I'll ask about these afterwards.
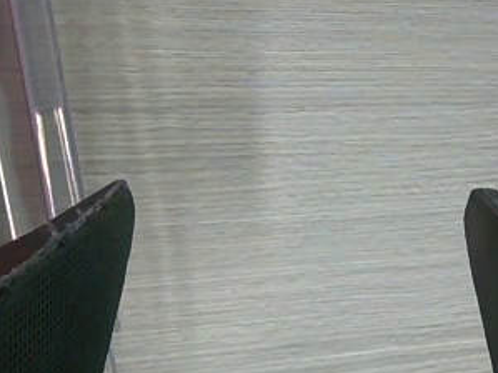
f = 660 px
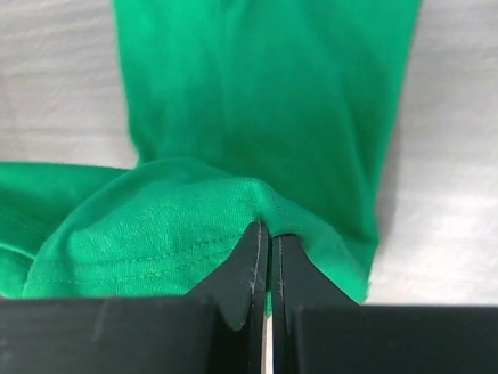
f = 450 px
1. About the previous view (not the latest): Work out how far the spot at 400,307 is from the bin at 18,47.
It's about 0.234 m.
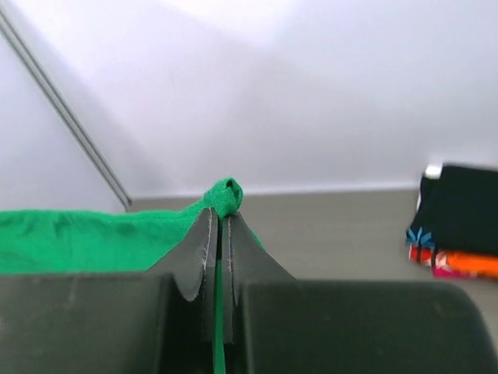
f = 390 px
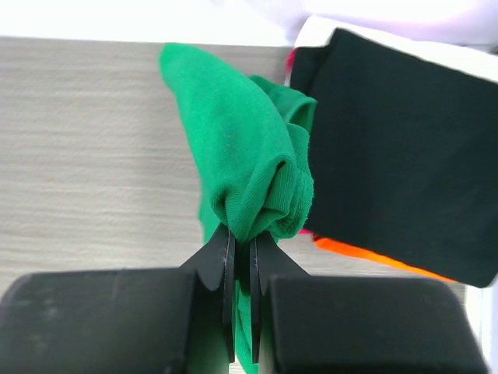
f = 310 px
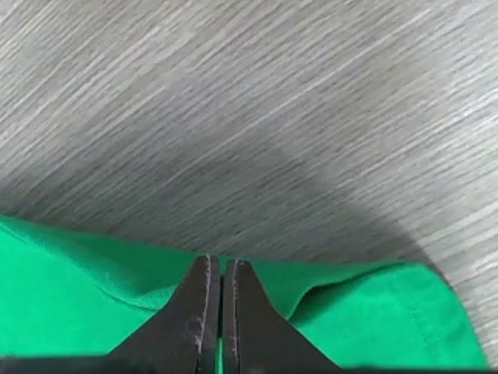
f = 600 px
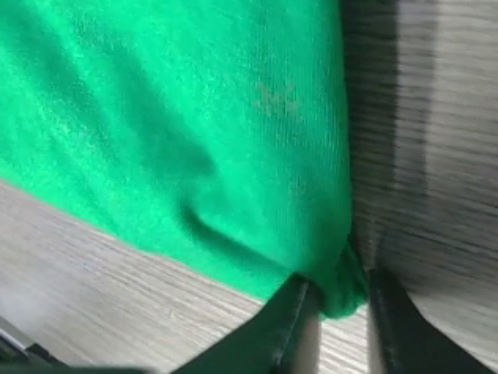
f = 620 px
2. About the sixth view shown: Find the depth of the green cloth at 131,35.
It's 0.155 m away.
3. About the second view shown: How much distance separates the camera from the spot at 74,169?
Approximately 0.205 m.
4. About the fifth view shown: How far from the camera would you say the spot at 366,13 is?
Looks like 0.214 m.
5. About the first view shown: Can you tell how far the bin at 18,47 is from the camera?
Somewhere near 0.312 m.
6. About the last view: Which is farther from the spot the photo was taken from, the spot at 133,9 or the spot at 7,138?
Farther: the spot at 7,138
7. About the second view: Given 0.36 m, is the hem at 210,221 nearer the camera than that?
yes
